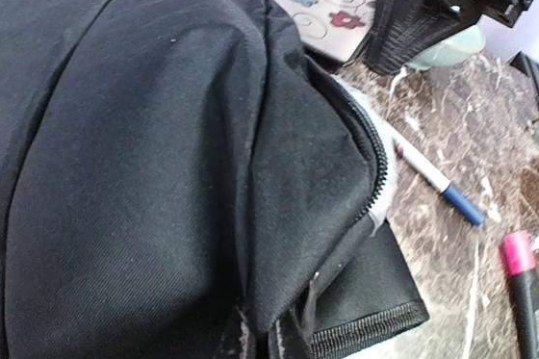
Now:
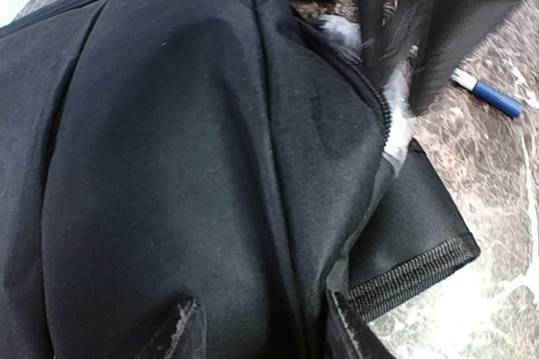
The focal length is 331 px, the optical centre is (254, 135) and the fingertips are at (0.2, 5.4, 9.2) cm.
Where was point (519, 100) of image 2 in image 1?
[481, 209]
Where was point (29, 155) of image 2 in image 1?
[13, 137]
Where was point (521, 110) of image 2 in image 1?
[481, 219]
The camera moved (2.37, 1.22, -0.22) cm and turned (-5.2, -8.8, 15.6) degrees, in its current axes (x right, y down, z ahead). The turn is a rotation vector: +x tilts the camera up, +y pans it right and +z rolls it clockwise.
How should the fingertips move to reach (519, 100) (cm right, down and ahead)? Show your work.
Same point in image 1: (481, 209)
Lens distortion: too large to triangulate
Depth by eye ≈ 19.7 cm
Right of the camera ≈ 20.4 cm
Down from the camera ≈ -2.7 cm
Offset = (right, down, depth) - fingertips = (20.4, -2.7, 19.7) - (0.2, 5.4, 9.2) = (20.2, -8.1, 10.5) cm
Is that point where the fingertips would close? no
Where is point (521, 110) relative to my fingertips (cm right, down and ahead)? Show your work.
Same point in image 1: (481, 219)
Lens distortion: too large to triangulate
Depth by eye ≈ 18.2 cm
Right of the camera ≈ 19.0 cm
Down from the camera ≈ -1.8 cm
Offset = (right, down, depth) - fingertips = (19.0, -1.8, 18.2) - (0.2, 5.4, 9.2) = (18.8, -7.2, 9.0) cm
Is that point where the fingertips would close? no
